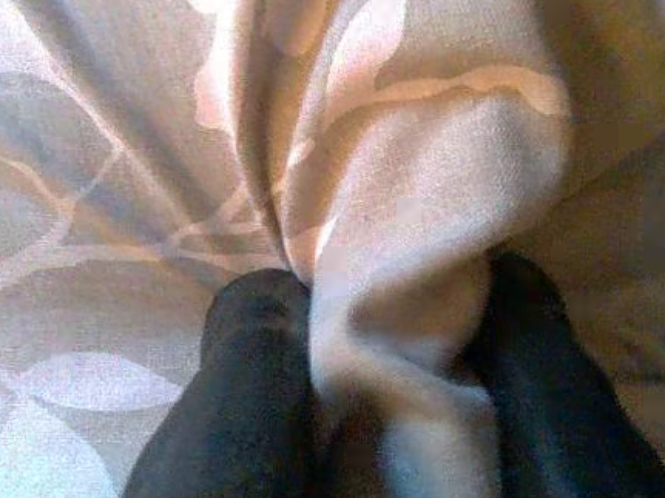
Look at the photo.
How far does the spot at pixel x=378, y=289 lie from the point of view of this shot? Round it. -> 0.07 meters
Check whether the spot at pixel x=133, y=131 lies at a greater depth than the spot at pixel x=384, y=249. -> yes
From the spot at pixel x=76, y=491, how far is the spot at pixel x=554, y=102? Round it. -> 0.08 meters
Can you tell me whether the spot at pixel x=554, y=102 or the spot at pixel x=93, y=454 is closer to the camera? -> the spot at pixel x=554, y=102
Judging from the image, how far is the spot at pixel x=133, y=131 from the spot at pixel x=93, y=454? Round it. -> 0.05 meters
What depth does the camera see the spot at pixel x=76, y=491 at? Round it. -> 0.09 meters
